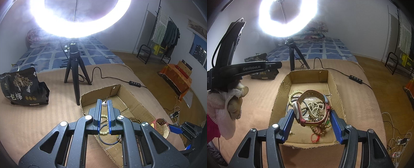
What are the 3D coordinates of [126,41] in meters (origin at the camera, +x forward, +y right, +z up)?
(1.673, 0.537, 0.942)

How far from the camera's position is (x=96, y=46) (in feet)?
2.724

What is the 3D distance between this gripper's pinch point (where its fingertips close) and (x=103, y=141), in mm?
147

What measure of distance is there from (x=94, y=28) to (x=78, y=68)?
12.5 cm

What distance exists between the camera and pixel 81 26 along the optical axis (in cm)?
15.4

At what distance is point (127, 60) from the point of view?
5.030 feet

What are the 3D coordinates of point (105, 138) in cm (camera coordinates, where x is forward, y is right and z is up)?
(19.2, 0.4, -16.5)

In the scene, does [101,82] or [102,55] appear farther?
[102,55]

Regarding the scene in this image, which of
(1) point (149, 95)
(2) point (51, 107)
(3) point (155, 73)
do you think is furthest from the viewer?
(3) point (155, 73)

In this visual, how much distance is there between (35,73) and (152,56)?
2.660 meters

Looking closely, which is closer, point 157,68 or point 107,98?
point 107,98

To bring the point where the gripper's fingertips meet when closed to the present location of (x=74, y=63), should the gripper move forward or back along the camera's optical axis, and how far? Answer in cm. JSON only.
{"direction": "forward", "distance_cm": 9.0}

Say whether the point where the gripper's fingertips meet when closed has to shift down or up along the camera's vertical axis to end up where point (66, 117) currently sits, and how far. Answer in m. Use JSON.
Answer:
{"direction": "down", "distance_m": 0.083}

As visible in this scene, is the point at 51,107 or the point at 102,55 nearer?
the point at 51,107

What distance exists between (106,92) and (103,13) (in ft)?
0.811

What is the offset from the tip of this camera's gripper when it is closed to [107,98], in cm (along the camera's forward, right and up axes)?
(17.8, 1.7, -3.1)

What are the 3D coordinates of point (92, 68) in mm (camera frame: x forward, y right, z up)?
(453, -67, 76)

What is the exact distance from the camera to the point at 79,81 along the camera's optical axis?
0.358 m

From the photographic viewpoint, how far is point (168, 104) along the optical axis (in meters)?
0.785

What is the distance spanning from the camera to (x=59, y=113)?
0.224 metres

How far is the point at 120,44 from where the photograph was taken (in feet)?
5.503

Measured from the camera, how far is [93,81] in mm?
378

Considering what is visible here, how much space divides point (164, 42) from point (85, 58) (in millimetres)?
2196

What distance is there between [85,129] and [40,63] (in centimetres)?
57.4

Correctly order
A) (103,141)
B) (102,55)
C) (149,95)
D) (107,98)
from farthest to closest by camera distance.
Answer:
1. (102,55)
2. (149,95)
3. (107,98)
4. (103,141)

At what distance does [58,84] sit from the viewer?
318mm

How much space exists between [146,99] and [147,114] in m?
0.144
